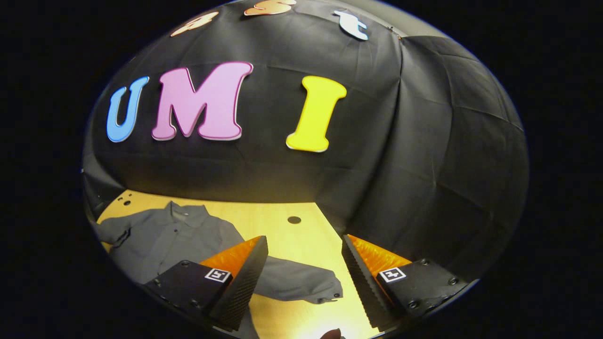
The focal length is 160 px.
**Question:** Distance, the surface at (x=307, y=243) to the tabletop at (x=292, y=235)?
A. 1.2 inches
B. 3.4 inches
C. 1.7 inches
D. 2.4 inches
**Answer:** D

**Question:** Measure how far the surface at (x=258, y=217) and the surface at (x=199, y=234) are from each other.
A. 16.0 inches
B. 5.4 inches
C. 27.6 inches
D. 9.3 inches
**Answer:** D

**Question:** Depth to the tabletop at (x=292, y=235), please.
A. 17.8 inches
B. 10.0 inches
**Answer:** A

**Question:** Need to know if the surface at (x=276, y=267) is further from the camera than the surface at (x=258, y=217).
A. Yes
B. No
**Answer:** B

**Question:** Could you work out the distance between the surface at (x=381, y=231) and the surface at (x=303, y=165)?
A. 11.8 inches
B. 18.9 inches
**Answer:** B

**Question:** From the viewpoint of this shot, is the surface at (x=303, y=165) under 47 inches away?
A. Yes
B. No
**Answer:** A

